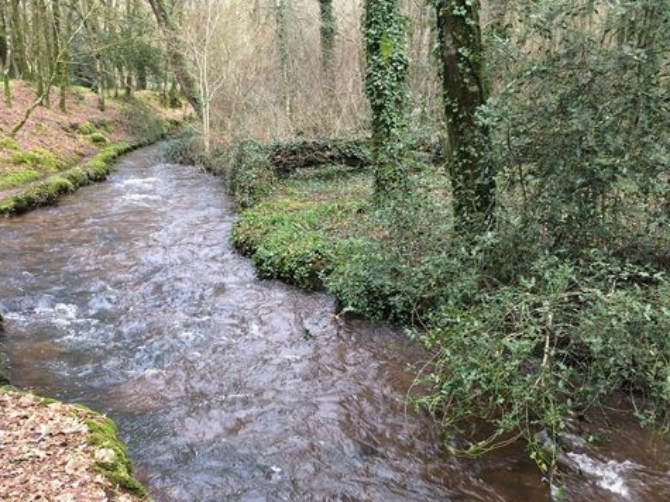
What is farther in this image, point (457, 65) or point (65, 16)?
point (65, 16)

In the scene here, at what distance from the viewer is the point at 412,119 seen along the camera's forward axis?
8.28 metres

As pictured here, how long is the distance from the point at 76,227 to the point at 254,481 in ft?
33.3

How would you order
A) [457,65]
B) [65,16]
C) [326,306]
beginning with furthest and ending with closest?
[65,16] → [326,306] → [457,65]

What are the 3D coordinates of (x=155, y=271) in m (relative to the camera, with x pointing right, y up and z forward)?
(-3.35, -0.38, 10.50)

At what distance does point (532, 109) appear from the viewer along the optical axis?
5.79 meters

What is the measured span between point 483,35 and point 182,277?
646cm

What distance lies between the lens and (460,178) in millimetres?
6888

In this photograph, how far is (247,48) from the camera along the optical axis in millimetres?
21355

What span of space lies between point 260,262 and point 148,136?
2365 cm

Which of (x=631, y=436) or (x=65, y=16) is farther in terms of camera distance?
(x=65, y=16)

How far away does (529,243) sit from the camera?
5.95m

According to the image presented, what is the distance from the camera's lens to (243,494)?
15.8ft

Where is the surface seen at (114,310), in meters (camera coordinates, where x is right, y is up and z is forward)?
(-3.42, -0.93, 8.71)

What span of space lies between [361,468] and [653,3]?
5.08 metres

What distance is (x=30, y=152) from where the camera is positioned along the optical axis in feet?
59.9

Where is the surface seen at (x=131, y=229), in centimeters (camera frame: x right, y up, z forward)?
(-483, 52, 1337)

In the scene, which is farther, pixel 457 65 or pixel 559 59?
pixel 457 65

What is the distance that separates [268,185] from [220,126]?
7.32 metres

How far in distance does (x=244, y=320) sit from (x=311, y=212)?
13.1 ft

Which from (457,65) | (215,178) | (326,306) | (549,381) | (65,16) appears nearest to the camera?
(549,381)

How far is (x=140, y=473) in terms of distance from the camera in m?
5.02

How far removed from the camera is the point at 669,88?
5476mm
